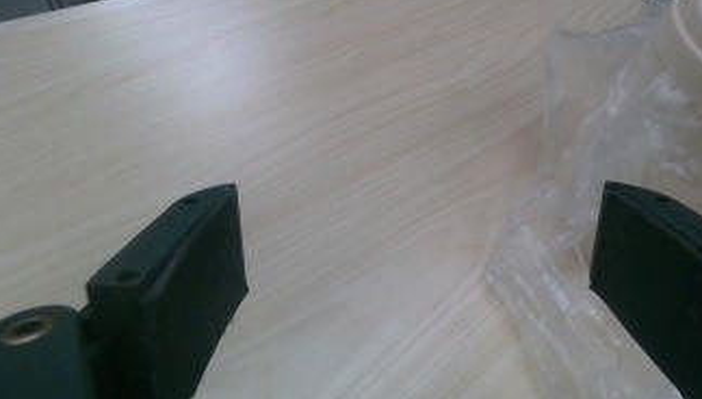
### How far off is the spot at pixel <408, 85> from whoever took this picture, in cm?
35.9

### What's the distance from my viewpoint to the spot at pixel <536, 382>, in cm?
22.2

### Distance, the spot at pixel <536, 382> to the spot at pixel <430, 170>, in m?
0.139

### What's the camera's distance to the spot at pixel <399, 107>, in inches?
13.4

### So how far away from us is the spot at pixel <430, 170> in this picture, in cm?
30.3

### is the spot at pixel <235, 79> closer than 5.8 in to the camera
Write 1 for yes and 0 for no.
0

